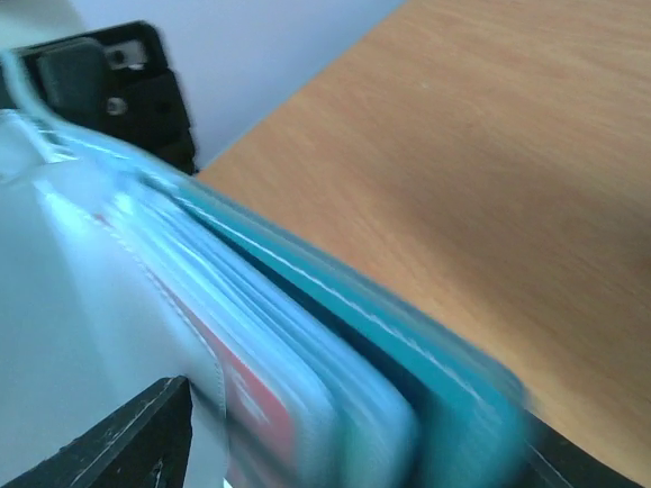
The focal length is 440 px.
Between the point at [144, 132] and the point at [363, 63], the one lying at greater depth is the point at [363, 63].
Out of the point at [525, 77] and the point at [107, 452], closest to the camera is the point at [107, 452].
The 3D distance between the point at [144, 132] and the point at [373, 62] comes to 54 cm.
The point at [233, 32] is farther from the camera than the point at [522, 196] by 27 cm.
The distance between the lens and the point at [373, 62] is 66 cm.
